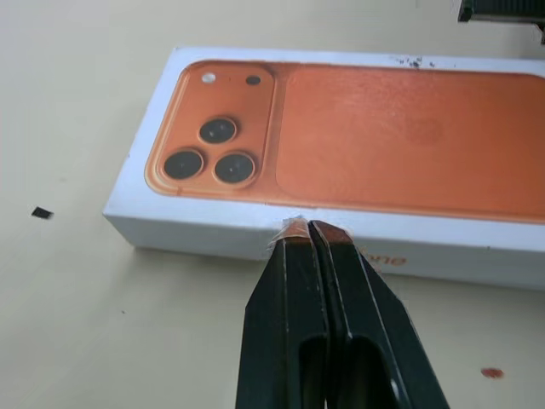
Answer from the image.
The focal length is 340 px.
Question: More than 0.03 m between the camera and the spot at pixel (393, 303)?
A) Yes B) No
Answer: A

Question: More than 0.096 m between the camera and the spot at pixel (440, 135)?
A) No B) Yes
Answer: B

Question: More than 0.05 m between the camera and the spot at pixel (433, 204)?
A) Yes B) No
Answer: A

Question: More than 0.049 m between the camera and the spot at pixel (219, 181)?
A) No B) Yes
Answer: B

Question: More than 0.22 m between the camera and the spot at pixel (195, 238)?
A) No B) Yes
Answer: A

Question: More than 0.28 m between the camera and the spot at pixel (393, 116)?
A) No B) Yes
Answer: A

